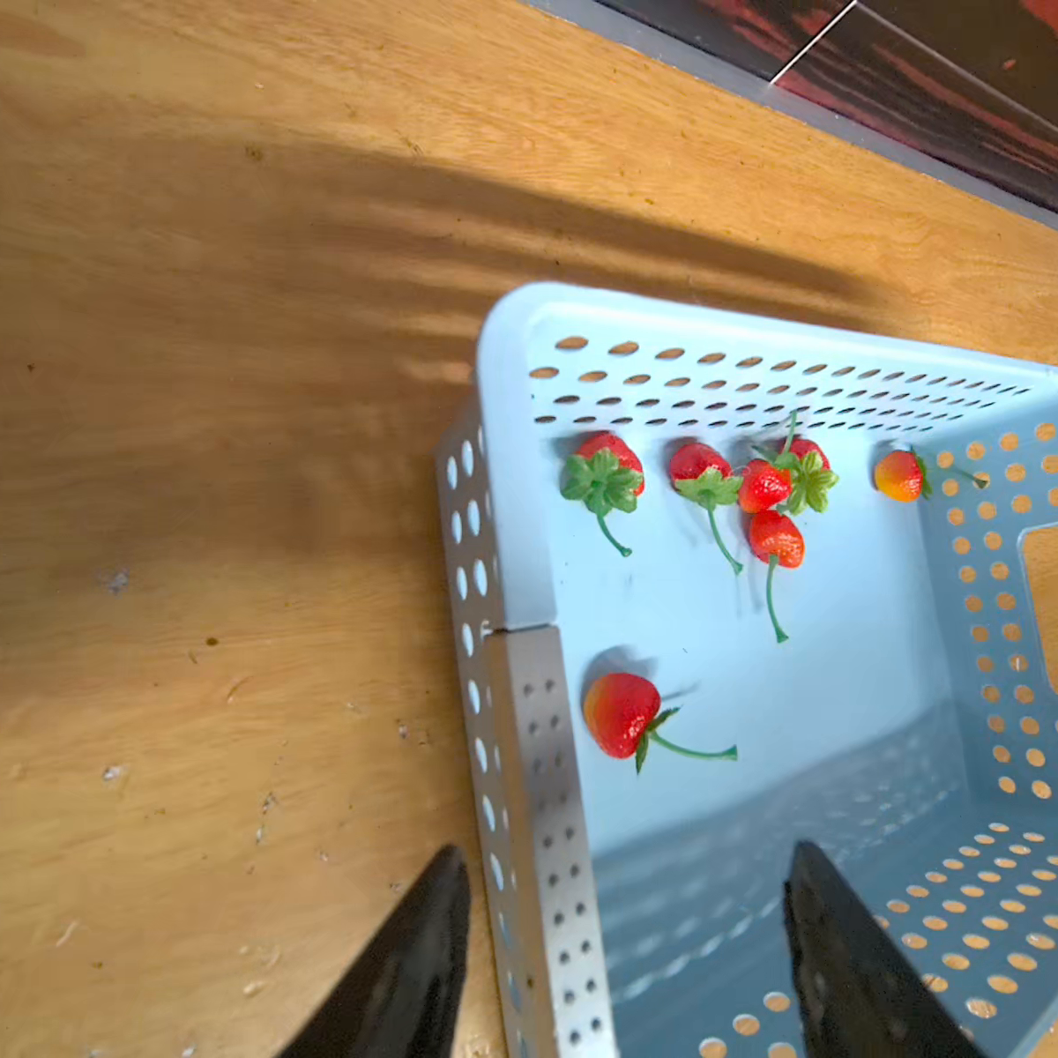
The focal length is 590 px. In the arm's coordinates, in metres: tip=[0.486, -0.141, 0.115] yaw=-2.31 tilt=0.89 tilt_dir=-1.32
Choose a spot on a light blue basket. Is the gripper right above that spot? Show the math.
Light blue basket: pixel (537, 733)
Going straight down, the gripper lands at: (552, 842)
Gap right in the image ≈ -0.005 m
Gap up in the image ≈ 0.019 m
Image right, in the arm's axes = (cos(yaw), sin(yaw)) = (cos(-2.31), sin(-2.31)) = (-0.674, -0.739)
Image up, in the arm's axes = (-sin(yaw), cos(yaw)) = (0.739, -0.674)
Move = gap right · image right + gap up · image up = -0.005 · (-0.674, -0.739) + 0.019 · (0.739, -0.674) = (0.017, -0.009) m
Target = tip + move = (0.486, -0.141) + (0.017, -0.009) = (0.503, -0.150) m
Distance to move = √(0.017² + (-0.009)²) = 0.019 m
Lined up (within 0.02 m)? 0.019 < 0.02, so yes
